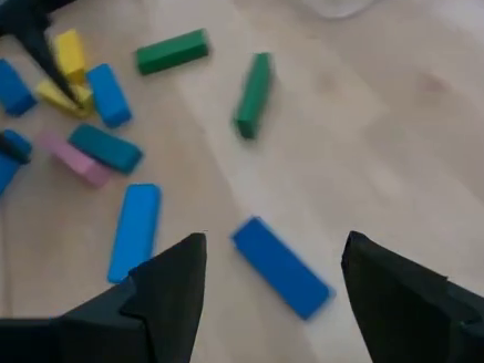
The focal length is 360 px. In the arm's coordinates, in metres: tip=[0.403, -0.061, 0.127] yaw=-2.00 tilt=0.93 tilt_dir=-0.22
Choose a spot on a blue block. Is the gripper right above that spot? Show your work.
Blue block: pixel (304, 291)
Where the gripper would land: (319, 324)
Error right in the picture ≈ -0.005 m
Error up in the picture ≈ 0.016 m
Picture right, in the arm's axes = (cos(yaw), sin(yaw)) = (cos(-2.00), sin(-2.00)) = (-0.416, -0.909)
Picture up, in the arm's axes = (-sin(yaw), cos(yaw)) = (0.909, -0.416)
Move = error right · picture right + error up · picture up = -0.005 · (-0.416, -0.909) + 0.016 · (0.909, -0.416) = (0.017, -0.002) m
Target = tip + move = (0.403, -0.061) + (0.017, -0.002) = (0.420, -0.063) m
Length of the move = √(0.017² + (-0.002)²) = 0.017 m
Lined up (within 0.02 m)? 0.017 < 0.02, so yes
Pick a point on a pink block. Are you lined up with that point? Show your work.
Pink block: pixel (92, 170)
Where the gripper would land: (319, 324)
Error right in the picture ≈ -0.167 m
Error up in the picture ≈ 0.120 m
Picture right, in the arm's axes = (cos(yaw), sin(yaw)) = (cos(-2.00), sin(-2.00)) = (-0.416, -0.909)
Picture up, in the arm's axes = (-sin(yaw), cos(yaw)) = (0.909, -0.416)
Move = error right · picture right + error up · picture up = -0.167 · (-0.416, -0.909) + 0.120 · (0.909, -0.416) = (0.179, 0.102) m
Target = tip + move = (0.403, -0.061) + (0.179, 0.102) = (0.582, 0.041) m
Length of the move = √(0.179² + 0.102²) = 0.206 m
Lined up (within 0.02 m)? 0.206 ≥ 0.02, so no
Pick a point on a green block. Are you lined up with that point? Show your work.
Green block: pixel (166, 54)
Where the gripper would land: (319, 324)
Error right in the picture ≈ -0.120 m
Error up in the picture ≈ 0.252 m
Picture right, in the arm's axes = (cos(yaw), sin(yaw)) = (cos(-2.00), sin(-2.00)) = (-0.416, -0.909)
Picture up, in the arm's axes = (-sin(yaw), cos(yaw)) = (0.909, -0.416)
Move = error right · picture right + error up · picture up = -0.120 · (-0.416, -0.909) + 0.252 · (0.909, -0.416) = (0.279, 0.004) m
Target = tip + move = (0.403, -0.061) + (0.279, 0.004) = (0.682, -0.057) m
Length of the move = √(0.279² + 0.004²) = 0.279 m
Lined up (within 0.02 m)? 0.279 ≥ 0.02, so no
